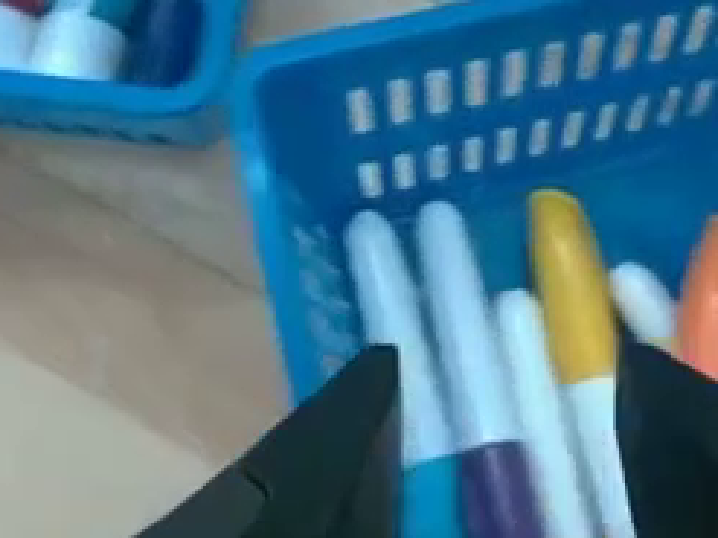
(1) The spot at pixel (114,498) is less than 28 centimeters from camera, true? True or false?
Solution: true
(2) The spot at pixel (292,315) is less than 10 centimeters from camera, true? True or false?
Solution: false
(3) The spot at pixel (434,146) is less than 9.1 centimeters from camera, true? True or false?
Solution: false
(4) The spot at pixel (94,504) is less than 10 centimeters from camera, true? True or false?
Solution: false
